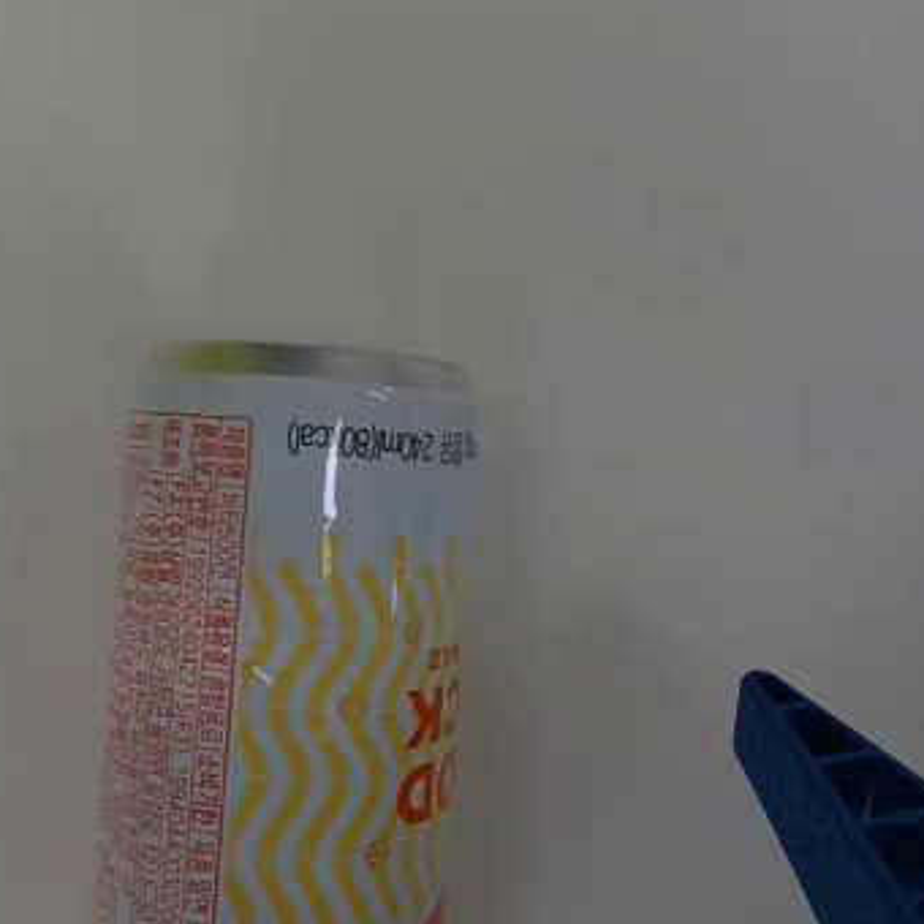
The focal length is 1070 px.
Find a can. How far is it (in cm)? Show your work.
Pixel: (286, 813)
Edges: (101, 802), (442, 827)
Apparent size = √((442 - 101)² + (827 - 802)²) = 342 px
Physical size ≈ 4.8 cm
Distance = focal length × physical size / apparent size = 1070 × 4.8 / 342 = 15.0 cm
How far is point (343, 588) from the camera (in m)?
0.139
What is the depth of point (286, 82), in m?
0.191
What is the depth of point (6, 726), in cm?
18.7
